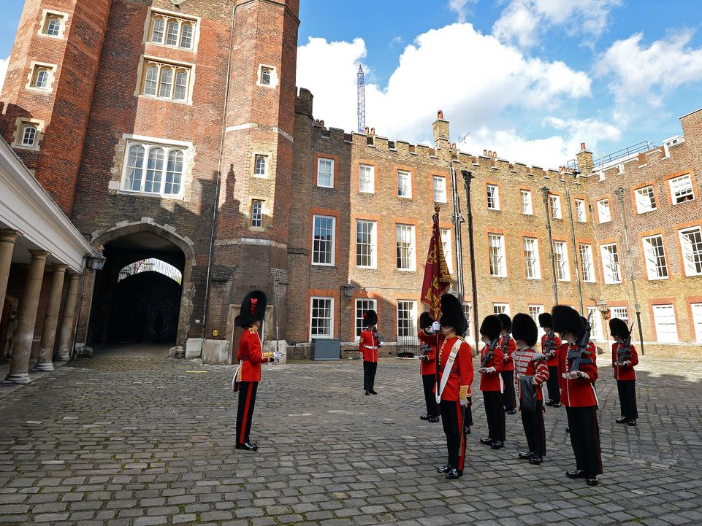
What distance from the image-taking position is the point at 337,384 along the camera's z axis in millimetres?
11825

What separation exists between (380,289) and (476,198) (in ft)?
30.8

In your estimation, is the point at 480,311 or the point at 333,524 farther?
the point at 480,311

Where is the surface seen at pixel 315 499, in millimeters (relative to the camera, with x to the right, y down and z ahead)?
(-361, 2358, 3826)

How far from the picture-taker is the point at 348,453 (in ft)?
17.3

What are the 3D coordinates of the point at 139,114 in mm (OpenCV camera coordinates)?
(-10370, -7294, 18584)

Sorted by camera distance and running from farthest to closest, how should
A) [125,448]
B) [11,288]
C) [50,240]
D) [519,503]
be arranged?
1. [11,288]
2. [50,240]
3. [125,448]
4. [519,503]

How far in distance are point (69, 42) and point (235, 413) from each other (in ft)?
61.5

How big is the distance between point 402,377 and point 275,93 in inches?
578

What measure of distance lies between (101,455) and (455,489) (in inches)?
169

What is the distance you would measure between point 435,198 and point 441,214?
1.07m

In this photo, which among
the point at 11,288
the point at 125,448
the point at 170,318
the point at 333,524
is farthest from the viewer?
the point at 170,318

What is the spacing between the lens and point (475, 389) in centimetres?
1140

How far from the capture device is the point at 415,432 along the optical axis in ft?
21.7

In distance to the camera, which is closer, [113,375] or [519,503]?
[519,503]

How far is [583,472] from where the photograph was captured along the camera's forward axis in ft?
15.7

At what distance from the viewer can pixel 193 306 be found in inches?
685

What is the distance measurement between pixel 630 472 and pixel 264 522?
15.6ft

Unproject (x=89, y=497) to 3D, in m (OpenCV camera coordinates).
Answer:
(-2.50, 2.24, 3.62)

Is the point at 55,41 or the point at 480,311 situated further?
the point at 480,311

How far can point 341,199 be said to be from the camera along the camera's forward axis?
21.8m

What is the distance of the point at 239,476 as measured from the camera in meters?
4.32

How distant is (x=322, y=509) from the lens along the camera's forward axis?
3.62m
